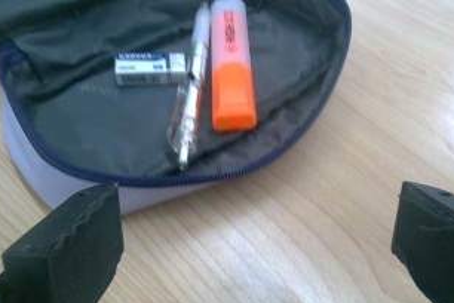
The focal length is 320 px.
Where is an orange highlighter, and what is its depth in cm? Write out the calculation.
Location: (233, 83)
Opposite edges: (212, 66), (250, 65)
Size in the image = √((250 - 212)² + (66 - 65)²) = 38 px
Actual size ≈ 2.2 cm
Depth = focal length · actual size / size in the image = 320 · 2.2 / 38 = 18.5 cm
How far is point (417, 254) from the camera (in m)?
0.083
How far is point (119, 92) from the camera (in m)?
0.200
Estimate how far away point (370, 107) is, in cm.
21.5
